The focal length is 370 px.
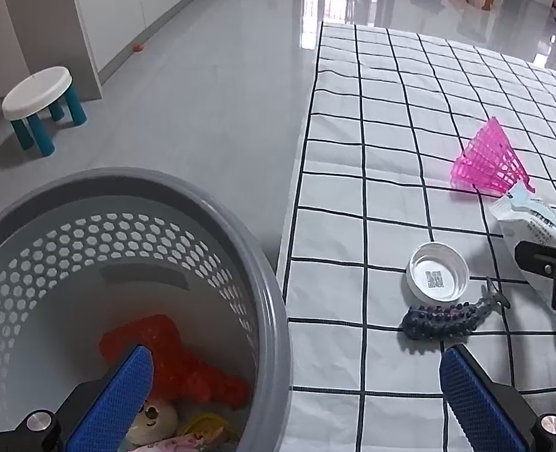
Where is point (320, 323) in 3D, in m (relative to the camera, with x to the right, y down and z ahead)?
(0.023, 0.054, 0.195)

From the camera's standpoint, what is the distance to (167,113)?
109.8cm

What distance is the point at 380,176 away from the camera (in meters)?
0.266

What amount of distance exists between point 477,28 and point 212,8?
5.225 ft

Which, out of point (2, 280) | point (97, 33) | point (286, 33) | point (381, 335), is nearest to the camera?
point (381, 335)

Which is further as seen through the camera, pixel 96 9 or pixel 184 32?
pixel 184 32

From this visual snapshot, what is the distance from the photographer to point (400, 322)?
194 millimetres

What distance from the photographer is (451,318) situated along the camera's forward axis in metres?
0.182

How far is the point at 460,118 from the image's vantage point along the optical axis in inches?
12.65

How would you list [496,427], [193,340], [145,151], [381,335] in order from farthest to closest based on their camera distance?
[145,151] → [193,340] → [381,335] → [496,427]

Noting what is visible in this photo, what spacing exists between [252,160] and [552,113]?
28.78 inches

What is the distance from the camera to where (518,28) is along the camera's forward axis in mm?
1936

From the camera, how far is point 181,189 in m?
0.227

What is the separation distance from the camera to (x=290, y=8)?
173.7cm

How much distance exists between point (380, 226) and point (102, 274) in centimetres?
24.6

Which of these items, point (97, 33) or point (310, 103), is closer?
point (310, 103)

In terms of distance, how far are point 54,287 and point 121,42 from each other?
134.2 centimetres

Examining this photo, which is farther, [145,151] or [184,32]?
[184,32]

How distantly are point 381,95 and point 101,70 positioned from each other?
1.246 metres

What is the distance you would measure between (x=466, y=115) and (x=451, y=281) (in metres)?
0.208

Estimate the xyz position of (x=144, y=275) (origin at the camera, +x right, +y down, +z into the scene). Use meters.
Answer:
(-0.123, 0.044, 0.317)

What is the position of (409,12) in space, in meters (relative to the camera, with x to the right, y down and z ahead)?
(0.774, -1.308, 1.827)

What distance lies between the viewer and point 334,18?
165.8cm
